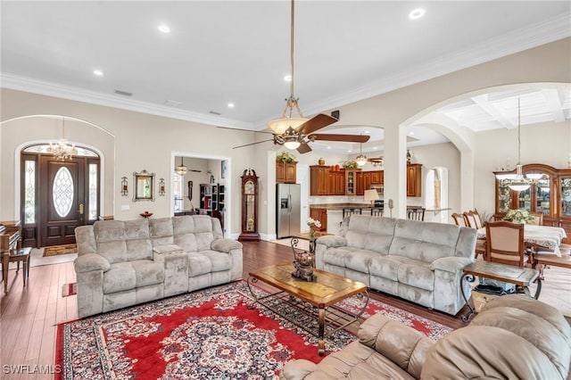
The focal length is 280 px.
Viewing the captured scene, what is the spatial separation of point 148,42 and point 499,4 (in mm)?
4086

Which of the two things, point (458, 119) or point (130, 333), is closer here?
point (130, 333)

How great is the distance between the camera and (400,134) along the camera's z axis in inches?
187

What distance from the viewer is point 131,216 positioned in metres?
6.20

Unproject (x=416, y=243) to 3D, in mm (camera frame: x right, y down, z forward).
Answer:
(1893, 769, 3994)

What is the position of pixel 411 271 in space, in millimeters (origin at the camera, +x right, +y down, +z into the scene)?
(1583, 1024, 3459)

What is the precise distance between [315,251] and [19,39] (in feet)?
16.9

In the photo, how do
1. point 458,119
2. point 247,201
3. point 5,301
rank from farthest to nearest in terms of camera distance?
point 247,201 > point 458,119 > point 5,301

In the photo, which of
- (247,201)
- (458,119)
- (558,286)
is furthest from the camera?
(247,201)

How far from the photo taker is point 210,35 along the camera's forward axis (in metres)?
3.47

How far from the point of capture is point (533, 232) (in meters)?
4.60

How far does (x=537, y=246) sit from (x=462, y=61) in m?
2.93

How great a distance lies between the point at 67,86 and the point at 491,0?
21.7 feet

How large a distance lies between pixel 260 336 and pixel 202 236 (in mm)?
2309

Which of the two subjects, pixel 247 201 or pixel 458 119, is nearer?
pixel 458 119

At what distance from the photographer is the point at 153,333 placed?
2822 mm

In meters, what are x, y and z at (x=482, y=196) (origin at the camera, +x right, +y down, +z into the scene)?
(5.34, 0.18, 7.48)

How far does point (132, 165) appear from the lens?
6.12m

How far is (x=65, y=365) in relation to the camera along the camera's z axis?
7.56ft

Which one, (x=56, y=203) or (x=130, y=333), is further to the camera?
(x=56, y=203)

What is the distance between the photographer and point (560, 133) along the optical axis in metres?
6.47

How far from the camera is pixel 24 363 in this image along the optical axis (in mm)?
2334

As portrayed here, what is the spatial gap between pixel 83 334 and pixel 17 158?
19.9ft
